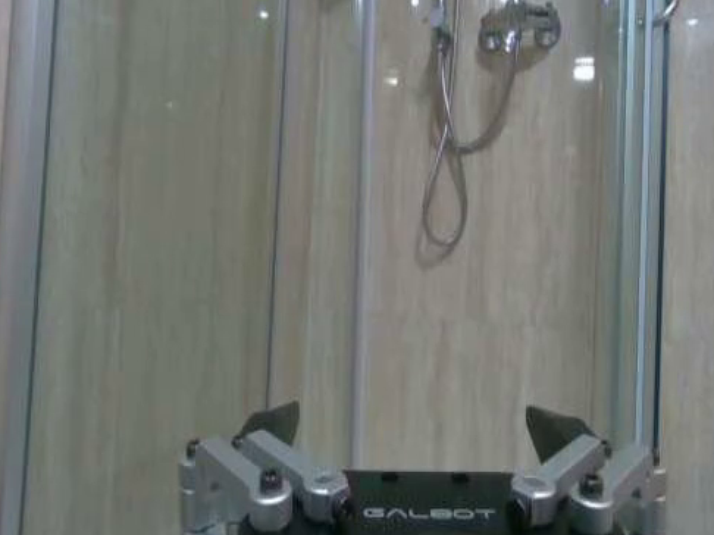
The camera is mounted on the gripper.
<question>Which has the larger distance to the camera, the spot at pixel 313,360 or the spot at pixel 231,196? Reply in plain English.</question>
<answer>Of the spot at pixel 313,360 and the spot at pixel 231,196, the camera is farther from the spot at pixel 313,360.</answer>
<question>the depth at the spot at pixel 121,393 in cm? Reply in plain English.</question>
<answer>The camera is separated from the spot at pixel 121,393 by 79.0cm.</answer>
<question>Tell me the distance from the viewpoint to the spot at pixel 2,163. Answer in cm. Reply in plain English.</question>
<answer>The z-distance from the camera to the spot at pixel 2,163 is 68.0cm.</answer>
